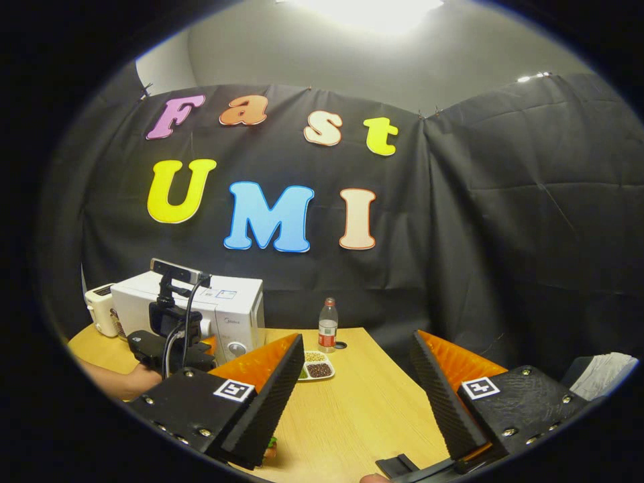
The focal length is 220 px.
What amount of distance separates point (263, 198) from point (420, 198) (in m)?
0.721

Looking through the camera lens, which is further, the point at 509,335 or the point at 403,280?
the point at 403,280

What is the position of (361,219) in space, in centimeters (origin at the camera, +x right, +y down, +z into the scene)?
(16.8, -10.7, 91.3)

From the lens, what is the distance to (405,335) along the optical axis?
0.877m

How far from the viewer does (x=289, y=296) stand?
833 millimetres

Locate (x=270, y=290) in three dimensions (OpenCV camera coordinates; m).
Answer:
(-0.208, 0.215, 0.820)

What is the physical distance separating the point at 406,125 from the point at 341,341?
126.8cm

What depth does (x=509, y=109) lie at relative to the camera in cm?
46.6

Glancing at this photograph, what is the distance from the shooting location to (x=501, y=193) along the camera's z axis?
582mm

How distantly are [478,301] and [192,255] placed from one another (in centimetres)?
114.8

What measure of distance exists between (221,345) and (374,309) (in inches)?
26.74

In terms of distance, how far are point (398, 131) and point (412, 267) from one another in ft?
2.711

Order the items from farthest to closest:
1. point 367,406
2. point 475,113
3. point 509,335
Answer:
point 475,113, point 509,335, point 367,406

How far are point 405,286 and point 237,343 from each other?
0.766 m

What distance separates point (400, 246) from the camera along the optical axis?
928mm

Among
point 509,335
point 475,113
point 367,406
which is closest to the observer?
point 367,406

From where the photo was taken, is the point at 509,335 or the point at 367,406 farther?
the point at 509,335

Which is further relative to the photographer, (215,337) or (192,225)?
(192,225)

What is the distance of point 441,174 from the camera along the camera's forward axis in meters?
0.905

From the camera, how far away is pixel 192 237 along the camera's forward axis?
762 millimetres

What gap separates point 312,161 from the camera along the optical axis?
34.73 inches

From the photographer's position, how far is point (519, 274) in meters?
0.496

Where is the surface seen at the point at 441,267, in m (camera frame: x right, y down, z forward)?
(0.516, 0.128, 0.831)
